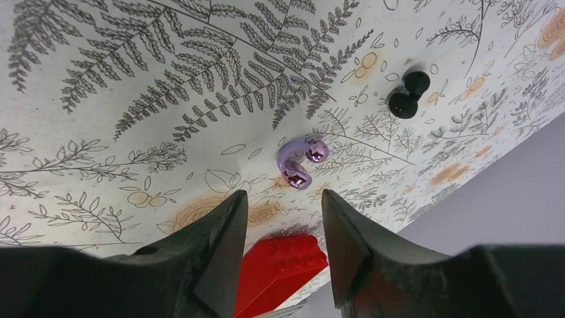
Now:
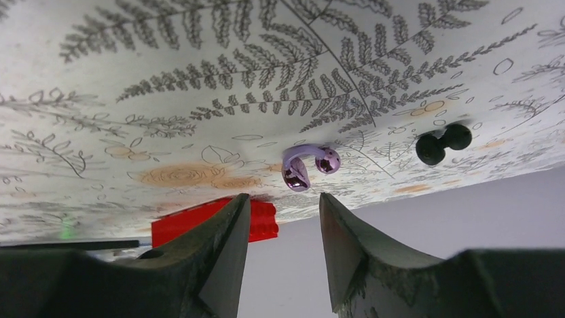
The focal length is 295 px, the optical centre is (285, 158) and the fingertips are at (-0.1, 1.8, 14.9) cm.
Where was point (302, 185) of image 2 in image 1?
[303, 181]
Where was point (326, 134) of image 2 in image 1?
[298, 124]
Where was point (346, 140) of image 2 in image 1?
[323, 126]
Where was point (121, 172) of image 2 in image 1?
[152, 227]
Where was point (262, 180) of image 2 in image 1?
[281, 203]
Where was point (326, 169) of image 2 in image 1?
[317, 157]
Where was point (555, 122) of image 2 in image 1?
[512, 38]
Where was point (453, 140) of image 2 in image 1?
[415, 86]
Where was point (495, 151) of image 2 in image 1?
[488, 94]
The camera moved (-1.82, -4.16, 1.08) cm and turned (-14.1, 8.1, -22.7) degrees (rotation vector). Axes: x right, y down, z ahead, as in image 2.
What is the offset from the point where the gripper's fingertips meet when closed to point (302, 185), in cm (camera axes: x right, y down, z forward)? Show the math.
Match in image 1: (303, 181)
Lens distortion: small
With the camera's turn undone = (303, 181) rotated by (14.1, -8.1, 22.7) degrees = (266, 107)
Shift in y = 107 - 185 = -78 px
Pixels from centre = 107 - 158 = -51 px
Depth = (focal length * move down - pixels from centre * move ahead) / shift = (295 * (-4.16) - (-51) * 1.08) / (-78) = (-1227.2 - (-55.08)) / (-78) = -1172.12 / (-78) = 15.0 cm
Right of the camera = (x - centre x) * depth / focal length = (302 - 285) * 15.0 / 295 = 0.9 cm
Down from the camera = (y - centre y) * depth / focal length = (185 - 158) * 15.0 / 295 = 1.4 cm
Offset = (right, down, depth) - fingertips = (0.9, 1.4, 15.0) - (-0.1, 1.8, 14.9) = (1.0, -0.4, 0.1) cm
If I closed now, would that point be between the fingertips? yes
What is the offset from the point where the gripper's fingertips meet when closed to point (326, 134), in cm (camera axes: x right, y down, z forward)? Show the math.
Match in image 1: (298, 124)
Lens distortion: small
With the camera's turn undone = (298, 124) rotated by (14.1, -8.1, 22.7) degrees = (284, 48)
Shift in y = 48 - 134 = -86 px
Pixels from centre = 48 - 158 = -110 px
Depth = (focal length * move down - pixels from centre * move ahead) / shift = (295 * (-4.16) - (-110) * 1.08) / (-86) = (-1227.2 - (-118.8)) / (-86) = -1108.4 / (-86) = 12.9 cm
Right of the camera = (x - centre x) * depth / focal length = (326 - 285) * 12.9 / 295 = 1.8 cm
Down from the camera = (y - centre y) * depth / focal length = (134 - 158) * 12.9 / 295 = -1.0 cm
Offset = (right, down, depth) - fingertips = (1.8, -1.0, 12.9) - (-0.1, 1.8, 14.9) = (1.9, -2.8, -2.0) cm
If I closed now, would that point be between the fingertips? no
